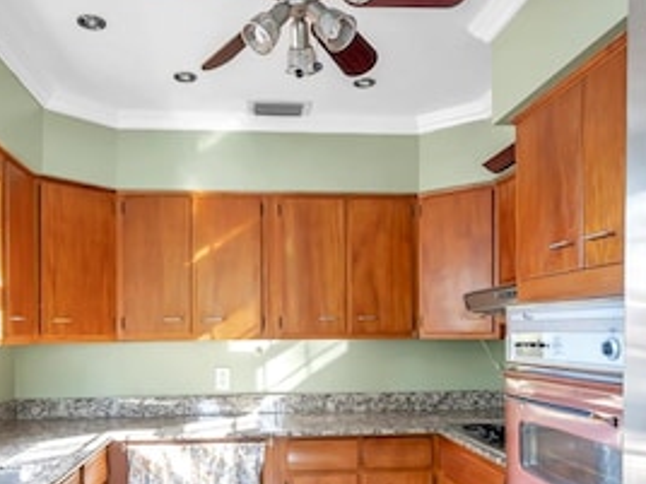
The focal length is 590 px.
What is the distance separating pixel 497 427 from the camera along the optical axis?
2.81 m

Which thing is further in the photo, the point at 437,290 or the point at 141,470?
the point at 437,290

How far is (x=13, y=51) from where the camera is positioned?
2615 mm

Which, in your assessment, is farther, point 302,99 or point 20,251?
point 302,99

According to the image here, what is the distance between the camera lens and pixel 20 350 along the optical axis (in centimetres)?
314

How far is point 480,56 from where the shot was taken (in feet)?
9.13

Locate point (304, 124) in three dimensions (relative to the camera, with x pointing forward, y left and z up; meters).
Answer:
(3.45, 0.11, 0.62)

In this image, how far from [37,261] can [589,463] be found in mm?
2517

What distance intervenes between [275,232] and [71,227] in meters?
1.07

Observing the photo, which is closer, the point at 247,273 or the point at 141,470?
the point at 141,470

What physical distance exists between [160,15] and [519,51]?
1.33 metres

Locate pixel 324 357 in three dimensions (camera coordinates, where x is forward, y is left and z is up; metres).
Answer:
(3.42, 0.00, -0.71)

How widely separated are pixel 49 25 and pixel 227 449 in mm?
1951

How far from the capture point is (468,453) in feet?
7.91

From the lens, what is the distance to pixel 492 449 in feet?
7.32

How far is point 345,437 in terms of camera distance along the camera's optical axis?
8.96 feet

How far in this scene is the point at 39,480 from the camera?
174cm

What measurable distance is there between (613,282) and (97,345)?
2708 mm

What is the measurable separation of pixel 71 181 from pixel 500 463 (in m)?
2.46

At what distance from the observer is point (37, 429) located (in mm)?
2725

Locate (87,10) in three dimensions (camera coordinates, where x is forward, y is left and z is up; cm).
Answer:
(236, 90, 85)
